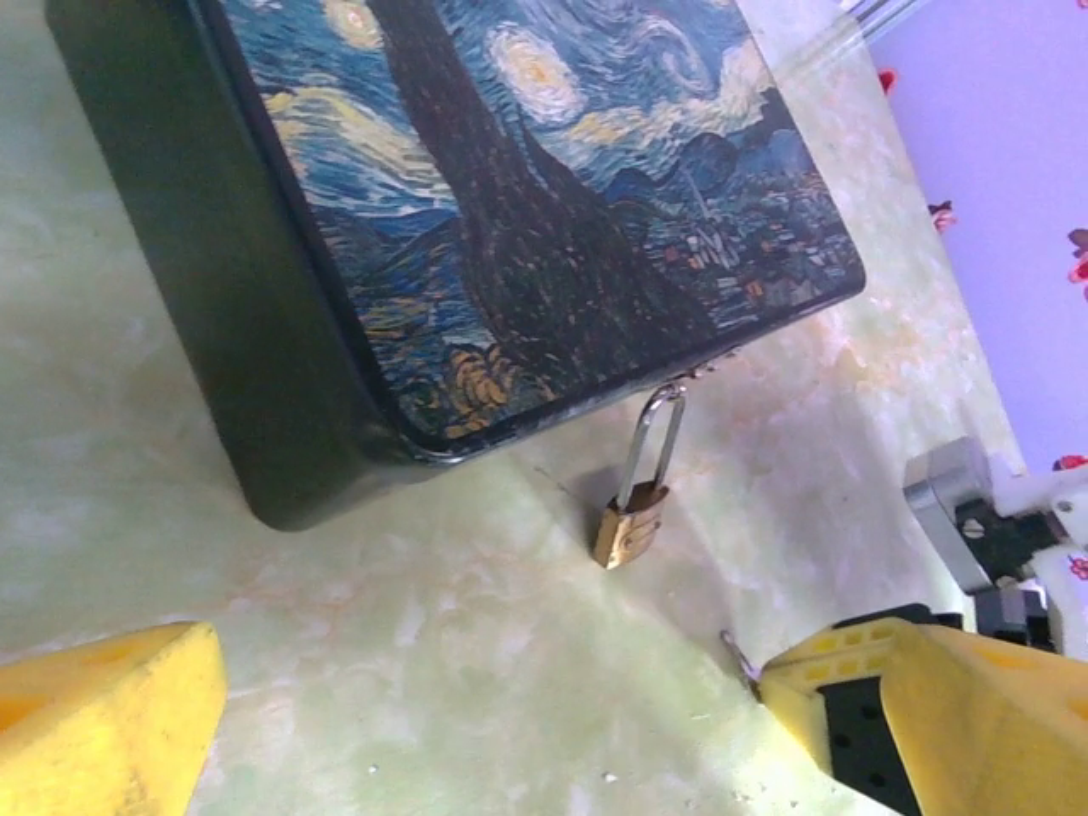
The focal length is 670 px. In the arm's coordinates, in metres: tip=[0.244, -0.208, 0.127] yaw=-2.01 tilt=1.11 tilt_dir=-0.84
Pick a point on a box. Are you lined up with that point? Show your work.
Box: pixel (512, 223)
Where the gripper would land if it went straight down: (286, 666)
Gap right in the image: about 0.006 m
Gap up in the image: about 0.093 m
Image right, in the arm's axes = (cos(yaw), sin(yaw)) = (cos(-2.01), sin(-2.01)) = (-0.425, -0.905)
Image up, in the arm's axes = (-sin(yaw), cos(yaw)) = (0.905, -0.425)
Move = gap right * image right + gap up * image up = 0.006 * (-0.425, -0.905) + 0.093 * (0.905, -0.425) = (0.082, -0.045) m
Target = tip + move = (0.244, -0.208) + (0.082, -0.045) = (0.326, -0.253) m
Distance to move = sqrt(0.082^2 + (-0.045)^2) = 0.094 m
Lined up (within 0.02 m)? 0.094 >= 0.02, so no
